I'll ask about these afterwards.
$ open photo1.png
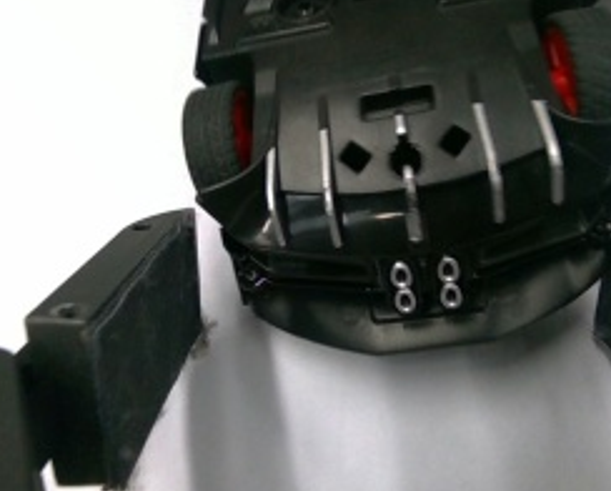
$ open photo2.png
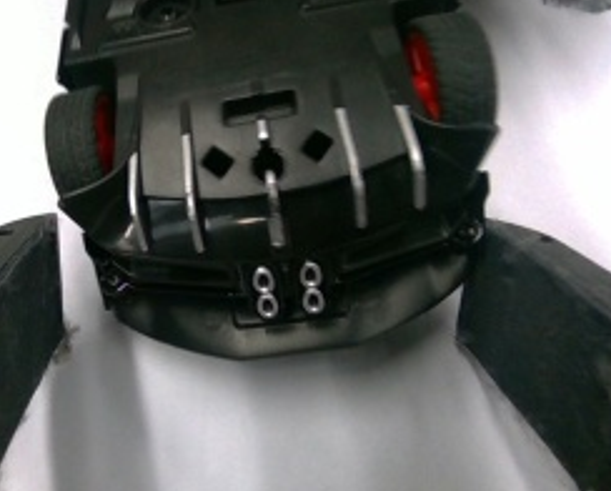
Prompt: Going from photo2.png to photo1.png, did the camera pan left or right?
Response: left

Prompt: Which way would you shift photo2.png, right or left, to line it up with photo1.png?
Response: right

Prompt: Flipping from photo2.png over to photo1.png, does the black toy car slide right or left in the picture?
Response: right

